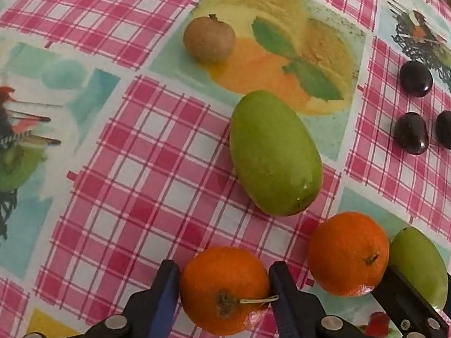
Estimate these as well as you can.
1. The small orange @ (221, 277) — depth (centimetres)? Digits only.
10.0
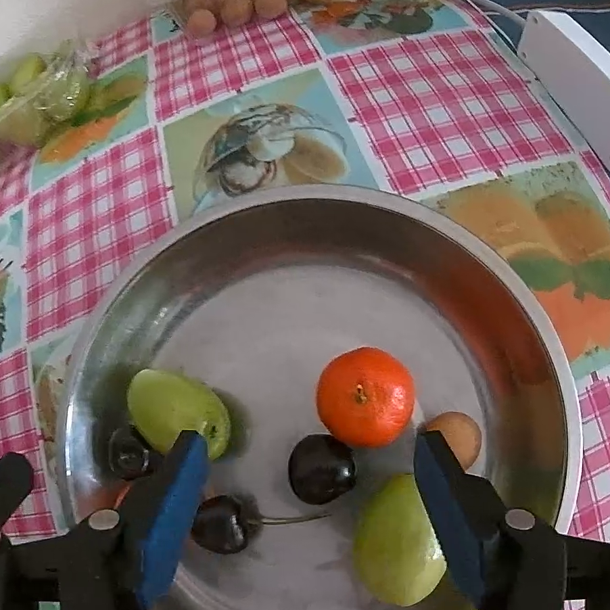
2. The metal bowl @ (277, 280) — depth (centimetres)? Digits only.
20.2
